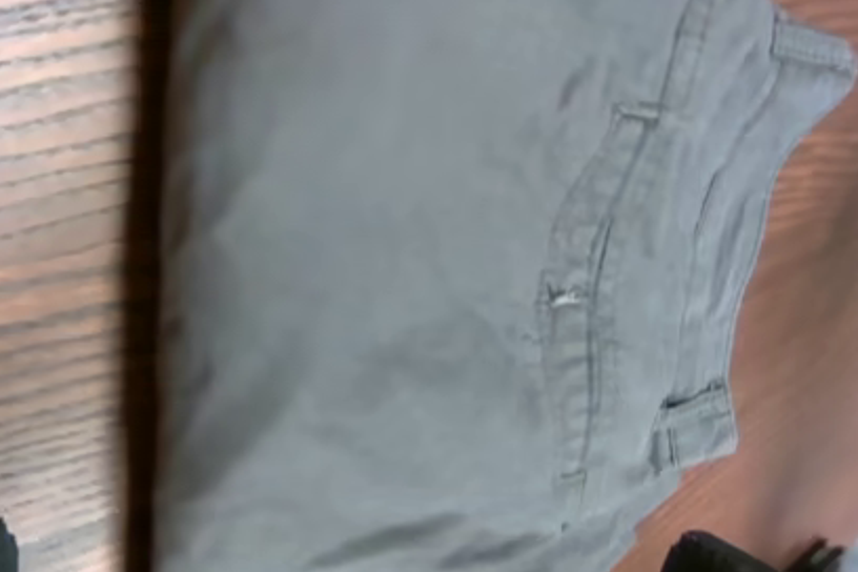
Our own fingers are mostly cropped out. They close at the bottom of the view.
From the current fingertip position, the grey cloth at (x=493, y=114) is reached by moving 4 centimeters to the right, 4 centimeters up and 12 centimeters forward.
